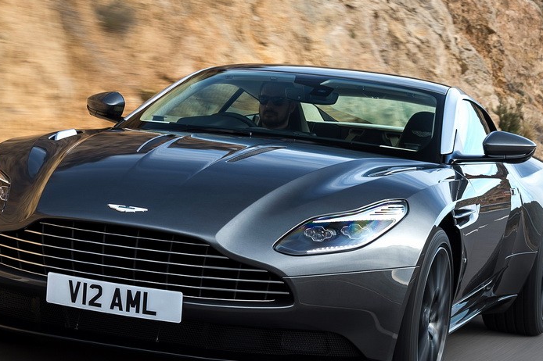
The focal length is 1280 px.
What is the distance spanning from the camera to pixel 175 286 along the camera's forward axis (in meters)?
4.72

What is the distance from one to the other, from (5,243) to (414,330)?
1.67m

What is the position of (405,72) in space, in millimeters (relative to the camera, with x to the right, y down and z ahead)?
(2400, -1946, 23193)

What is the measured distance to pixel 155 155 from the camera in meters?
5.38

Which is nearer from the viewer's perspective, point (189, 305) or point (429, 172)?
point (189, 305)

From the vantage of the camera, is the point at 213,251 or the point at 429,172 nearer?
the point at 213,251

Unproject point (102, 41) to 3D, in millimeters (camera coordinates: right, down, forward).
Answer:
(-2037, -1689, 15337)

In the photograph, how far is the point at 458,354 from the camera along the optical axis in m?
6.82

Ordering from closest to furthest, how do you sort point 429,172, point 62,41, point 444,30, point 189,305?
1. point 189,305
2. point 429,172
3. point 62,41
4. point 444,30

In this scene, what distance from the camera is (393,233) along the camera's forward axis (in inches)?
199

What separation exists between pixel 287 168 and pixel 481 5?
26197mm

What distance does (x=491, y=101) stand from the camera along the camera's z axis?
2749cm

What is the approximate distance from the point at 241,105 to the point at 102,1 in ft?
32.0

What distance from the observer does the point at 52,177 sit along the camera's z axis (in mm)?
5111

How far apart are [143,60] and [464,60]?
1202 centimetres

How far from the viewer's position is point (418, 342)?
5.29 meters

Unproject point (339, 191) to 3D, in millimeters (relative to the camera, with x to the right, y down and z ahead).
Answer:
(270, 42, 5092)

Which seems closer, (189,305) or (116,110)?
(189,305)

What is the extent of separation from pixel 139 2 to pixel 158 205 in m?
12.2

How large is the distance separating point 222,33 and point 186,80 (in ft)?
38.0

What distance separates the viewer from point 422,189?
5.41m

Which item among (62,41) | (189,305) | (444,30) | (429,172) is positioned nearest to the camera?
(189,305)

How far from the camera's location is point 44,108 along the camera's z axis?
13.3 metres
